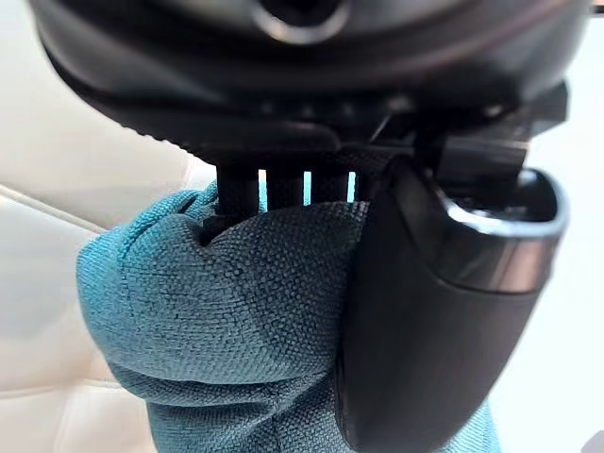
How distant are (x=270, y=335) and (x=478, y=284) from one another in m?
0.042

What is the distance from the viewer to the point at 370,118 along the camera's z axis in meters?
0.052

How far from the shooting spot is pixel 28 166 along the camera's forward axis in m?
0.265

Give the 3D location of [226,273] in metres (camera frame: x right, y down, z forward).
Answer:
(-0.019, 0.007, 0.061)

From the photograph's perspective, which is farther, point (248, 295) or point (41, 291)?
point (41, 291)

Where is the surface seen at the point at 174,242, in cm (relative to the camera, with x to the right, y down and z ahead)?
(-3.2, 0.0, 6.5)

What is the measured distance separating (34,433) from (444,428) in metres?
0.483

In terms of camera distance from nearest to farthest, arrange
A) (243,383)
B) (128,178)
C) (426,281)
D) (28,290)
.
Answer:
(426,281), (243,383), (28,290), (128,178)

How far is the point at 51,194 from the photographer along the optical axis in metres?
0.287

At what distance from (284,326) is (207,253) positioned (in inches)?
0.93

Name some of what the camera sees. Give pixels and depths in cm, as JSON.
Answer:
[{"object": "cloth", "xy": [236, 310], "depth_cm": 6.0}]

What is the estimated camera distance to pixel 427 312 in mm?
50

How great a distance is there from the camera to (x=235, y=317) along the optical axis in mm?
61

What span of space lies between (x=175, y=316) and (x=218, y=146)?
0.038 m

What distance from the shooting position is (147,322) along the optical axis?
0.064m

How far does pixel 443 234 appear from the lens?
0.148 ft

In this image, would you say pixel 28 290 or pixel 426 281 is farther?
pixel 28 290

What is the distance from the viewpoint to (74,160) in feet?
0.979
